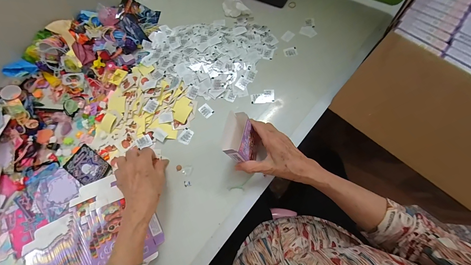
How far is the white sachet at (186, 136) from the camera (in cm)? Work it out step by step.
Endpoints: (189, 128), (181, 143)
True size ~ 3.5 cm
Size in pixels = sqrt((189 - 181)**2 + (143 - 128)**2) = 17 px
Focal length ~ 200 px
Depth = focal length * true size / size in pixels = 200 * 3.5 / 17 = 41.2 cm
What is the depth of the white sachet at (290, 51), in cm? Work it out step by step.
Endpoints: (283, 53), (296, 50)
True size ~ 3.3 cm
Size in pixels = sqrt((296 - 283)**2 + (53 - 50)**2) = 13 px
Depth = focal length * true size / size in pixels = 200 * 3.3 / 13 = 50.8 cm
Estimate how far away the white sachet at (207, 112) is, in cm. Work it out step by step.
Endpoints: (201, 106), (210, 116)
True size ~ 3.0 cm
Size in pixels = sqrt((210 - 201)**2 + (116 - 106)**2) = 13 px
Depth = focal length * true size / size in pixels = 200 * 3.0 / 13 = 46.2 cm
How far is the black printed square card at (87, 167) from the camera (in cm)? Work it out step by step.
Endpoints: (76, 151), (104, 177)
True size ~ 7.8 cm
Size in pixels = sqrt((104 - 76)**2 + (177 - 151)**2) = 38 px
Depth = focal length * true size / size in pixels = 200 * 7.8 / 38 = 41.1 cm
